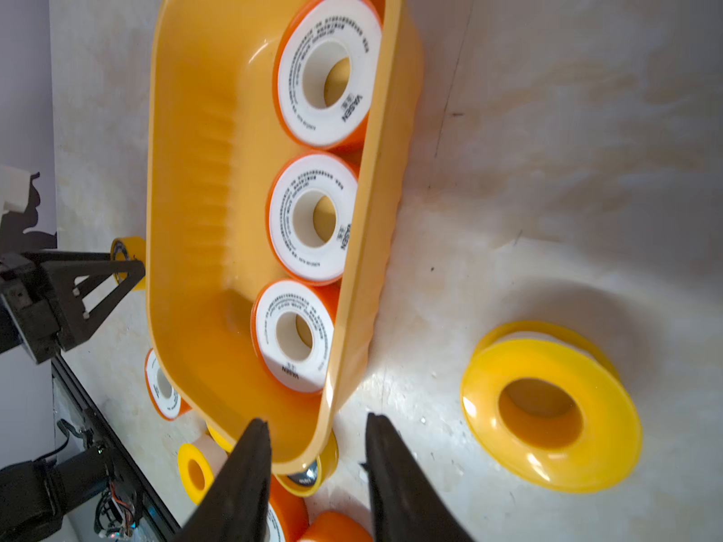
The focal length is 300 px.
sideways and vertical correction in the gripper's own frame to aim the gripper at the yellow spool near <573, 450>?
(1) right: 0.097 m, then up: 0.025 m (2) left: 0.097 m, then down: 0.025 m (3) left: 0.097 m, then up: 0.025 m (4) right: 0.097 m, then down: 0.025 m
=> (4) right: 0.097 m, then down: 0.025 m
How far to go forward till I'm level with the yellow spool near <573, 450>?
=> 0.013 m
